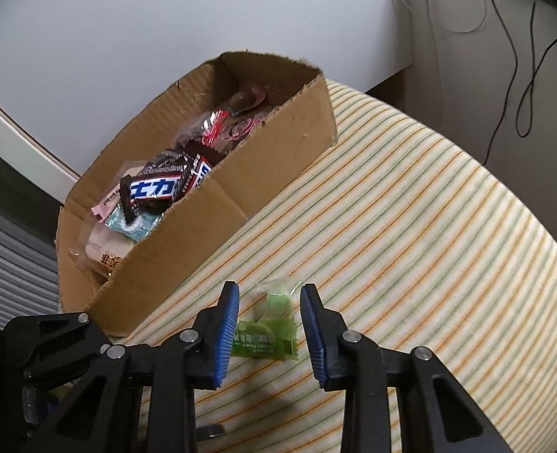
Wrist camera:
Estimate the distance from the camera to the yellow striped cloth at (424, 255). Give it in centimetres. Approx. 12.6 centimetres.
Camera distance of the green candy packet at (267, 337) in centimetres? Approx. 12.7 centimetres.
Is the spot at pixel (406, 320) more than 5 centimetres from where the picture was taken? Yes.
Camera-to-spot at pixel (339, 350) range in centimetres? Approx. 7.5 centimetres.
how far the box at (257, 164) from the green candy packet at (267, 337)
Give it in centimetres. Approx. 10.1 centimetres.
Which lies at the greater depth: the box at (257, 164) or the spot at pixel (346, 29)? The spot at pixel (346, 29).
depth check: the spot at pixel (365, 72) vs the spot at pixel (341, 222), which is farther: The spot at pixel (365, 72).
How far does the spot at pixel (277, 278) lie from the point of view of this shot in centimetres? Approx. 15.2 centimetres.
